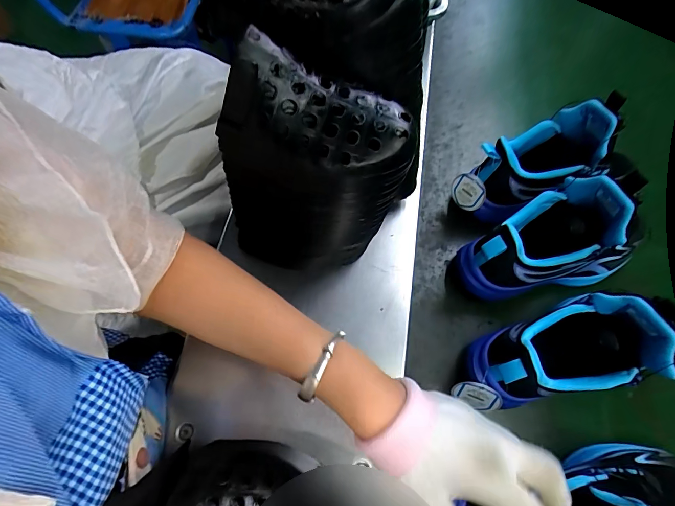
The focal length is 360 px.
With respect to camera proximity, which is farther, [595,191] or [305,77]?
[595,191]

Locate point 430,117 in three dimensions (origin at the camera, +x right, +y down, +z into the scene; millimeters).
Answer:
(143, -209, 560)

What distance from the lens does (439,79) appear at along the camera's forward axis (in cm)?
59.5

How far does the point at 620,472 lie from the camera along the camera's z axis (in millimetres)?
305

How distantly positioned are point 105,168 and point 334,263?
0.251 meters

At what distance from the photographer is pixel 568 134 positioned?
432 millimetres

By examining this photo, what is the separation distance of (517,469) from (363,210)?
0.214m

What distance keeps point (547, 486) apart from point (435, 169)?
0.400 meters

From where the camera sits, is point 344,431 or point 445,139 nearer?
point 344,431

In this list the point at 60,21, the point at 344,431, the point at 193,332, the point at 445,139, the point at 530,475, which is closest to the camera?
the point at 530,475

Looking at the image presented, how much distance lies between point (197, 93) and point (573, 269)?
1.921 feet

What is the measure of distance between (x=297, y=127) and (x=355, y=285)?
0.215 metres

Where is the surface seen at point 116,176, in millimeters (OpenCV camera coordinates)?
(-142, -49, 233)

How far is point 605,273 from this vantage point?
17.27 inches

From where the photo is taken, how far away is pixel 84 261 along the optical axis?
0.190m

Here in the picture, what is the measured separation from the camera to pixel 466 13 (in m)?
0.682

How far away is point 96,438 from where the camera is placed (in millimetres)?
216

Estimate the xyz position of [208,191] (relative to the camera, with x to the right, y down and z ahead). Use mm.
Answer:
(-208, -99, 586)

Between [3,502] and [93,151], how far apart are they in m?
0.195

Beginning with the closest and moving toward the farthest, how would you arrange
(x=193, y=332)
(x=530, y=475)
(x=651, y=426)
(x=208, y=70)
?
(x=530, y=475), (x=193, y=332), (x=651, y=426), (x=208, y=70)

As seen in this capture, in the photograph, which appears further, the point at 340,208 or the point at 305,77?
the point at 340,208

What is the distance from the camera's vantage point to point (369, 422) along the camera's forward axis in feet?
0.768

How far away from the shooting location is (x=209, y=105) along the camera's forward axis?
1.833 feet
